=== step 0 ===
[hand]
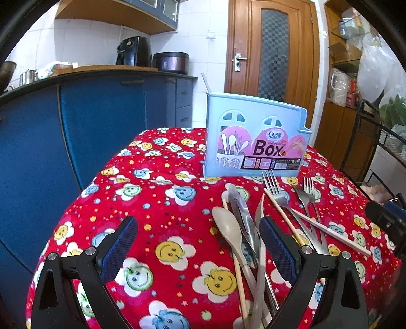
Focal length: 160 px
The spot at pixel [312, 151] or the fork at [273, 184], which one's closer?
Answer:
the fork at [273, 184]
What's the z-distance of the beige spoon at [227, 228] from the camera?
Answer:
15.2 cm
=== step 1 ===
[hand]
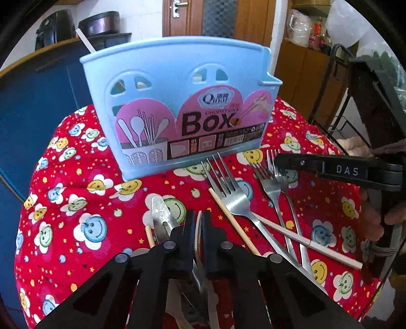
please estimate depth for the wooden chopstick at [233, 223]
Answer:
12.7 cm
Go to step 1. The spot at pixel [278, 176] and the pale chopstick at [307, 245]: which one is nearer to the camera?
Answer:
the pale chopstick at [307, 245]
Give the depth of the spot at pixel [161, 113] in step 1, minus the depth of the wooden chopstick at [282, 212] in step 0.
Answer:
-6.2 cm
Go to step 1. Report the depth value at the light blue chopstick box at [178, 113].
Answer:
12.2 cm
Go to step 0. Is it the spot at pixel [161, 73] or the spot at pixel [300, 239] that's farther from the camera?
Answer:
the spot at pixel [161, 73]
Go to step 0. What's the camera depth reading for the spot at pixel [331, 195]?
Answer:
21.8 cm
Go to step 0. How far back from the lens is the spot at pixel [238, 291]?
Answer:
10.0 cm
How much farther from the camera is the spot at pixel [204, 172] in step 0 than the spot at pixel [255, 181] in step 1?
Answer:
11.7 cm
